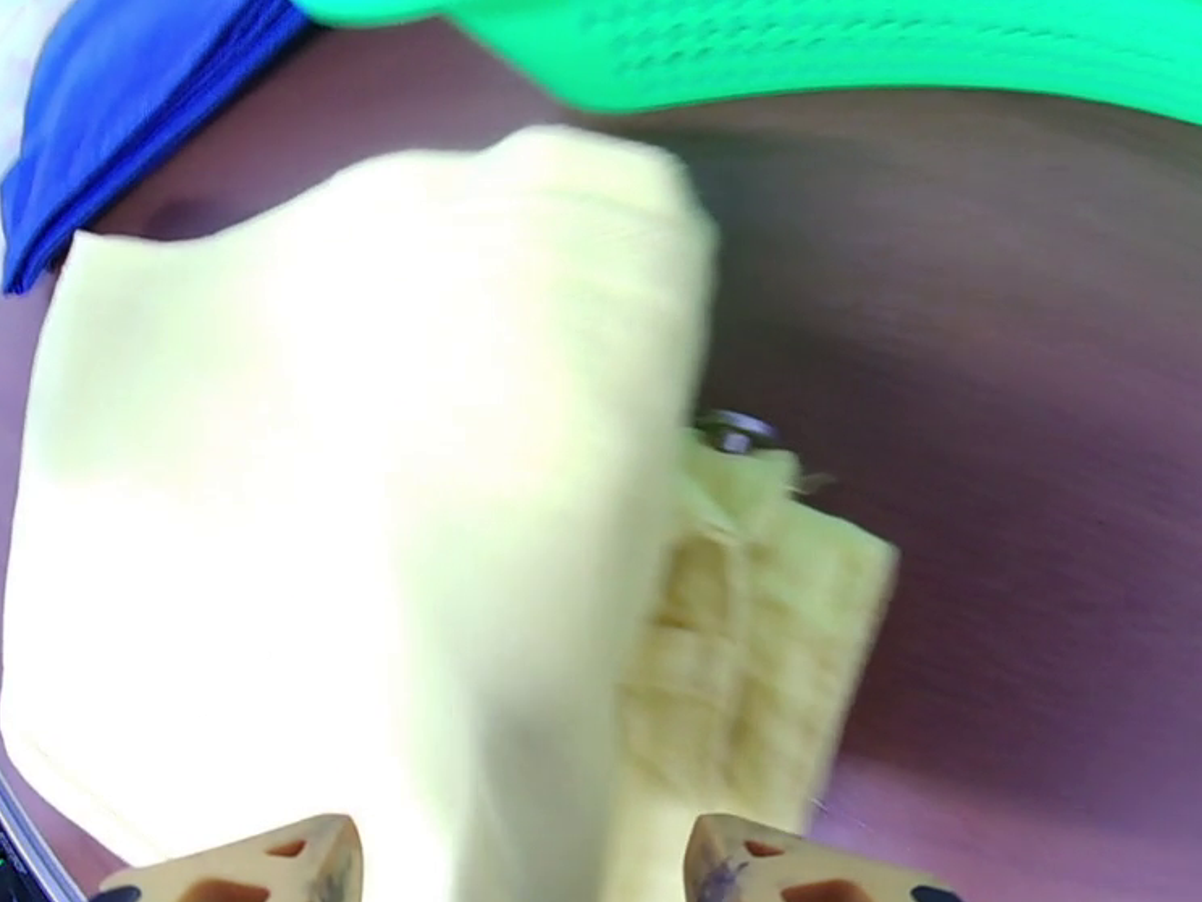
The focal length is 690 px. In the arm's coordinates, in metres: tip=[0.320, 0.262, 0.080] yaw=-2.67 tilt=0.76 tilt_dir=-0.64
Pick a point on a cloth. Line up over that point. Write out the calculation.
Cloth: at (159, 44)
Going straight down, the gripper lands at: (642, 768)
Error right in the image ~ -0.219 m
Error up in the image ~ 0.305 m
Image right, in the arm's axes = (cos(yaw), sin(yaw)) = (cos(-2.67), sin(-2.67)) = (-0.891, -0.454)
Image up, in the arm's axes = (-sin(yaw), cos(yaw)) = (0.454, -0.891)
Move = error right * image right + error up * image up = -0.219 * (-0.891, -0.454) + 0.305 * (0.454, -0.891) = (0.334, -0.172) m
Goal = tip + move = (0.320, 0.262) + (0.334, -0.172) = (0.654, 0.090) m
Length of the move = sqrt(0.334**2 + (-0.172)**2) = 0.376 m
Already lined up (within 0.02 m)? 0.376 >= 0.02, so no
